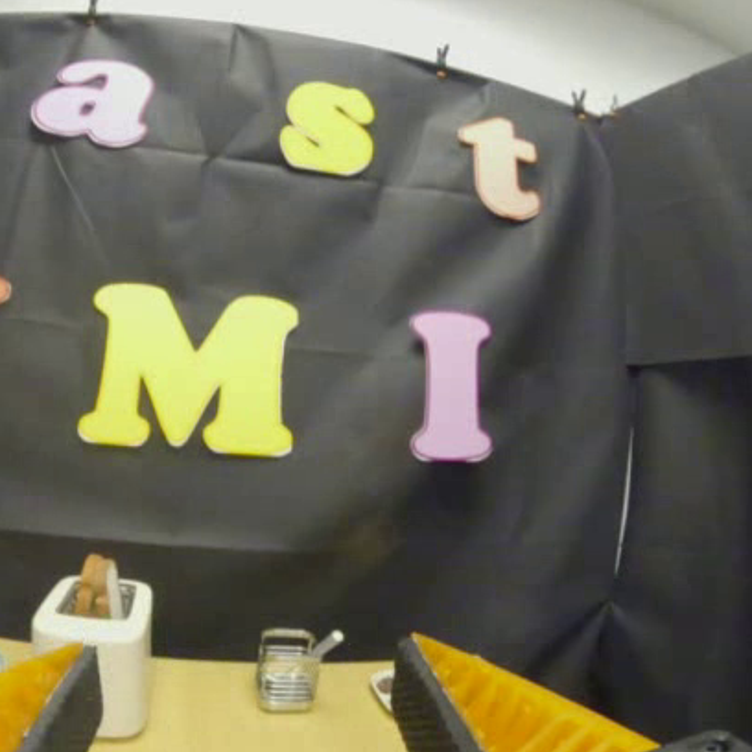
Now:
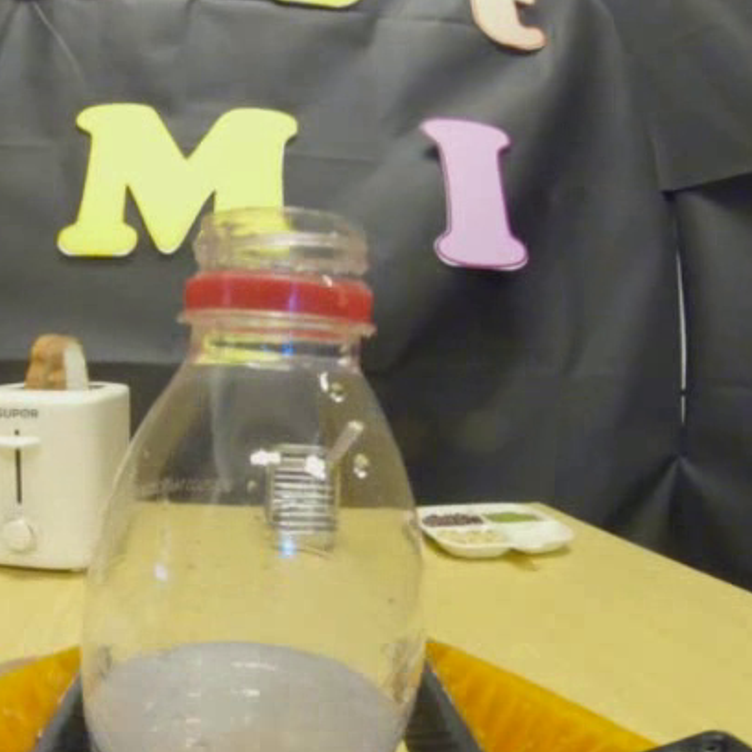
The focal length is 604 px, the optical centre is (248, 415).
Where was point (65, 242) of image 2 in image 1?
[85, 429]
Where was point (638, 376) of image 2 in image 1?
[579, 538]
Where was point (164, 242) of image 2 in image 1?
[174, 435]
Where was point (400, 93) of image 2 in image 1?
[397, 275]
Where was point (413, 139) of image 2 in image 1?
[403, 331]
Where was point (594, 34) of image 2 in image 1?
[589, 187]
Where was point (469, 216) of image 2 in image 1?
[444, 412]
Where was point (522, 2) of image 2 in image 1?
[524, 160]
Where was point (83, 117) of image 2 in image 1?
[101, 295]
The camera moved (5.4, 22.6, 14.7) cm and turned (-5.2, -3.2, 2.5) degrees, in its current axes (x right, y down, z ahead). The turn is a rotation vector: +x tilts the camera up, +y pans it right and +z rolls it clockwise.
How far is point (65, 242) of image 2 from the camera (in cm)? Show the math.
Match in image 1: (85, 429)
Lens distortion: too large to triangulate
Estimated depth: about 80.3 cm
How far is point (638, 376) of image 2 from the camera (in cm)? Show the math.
Match in image 1: (579, 538)
Lens distortion: too large to triangulate
Estimated depth: about 85.9 cm
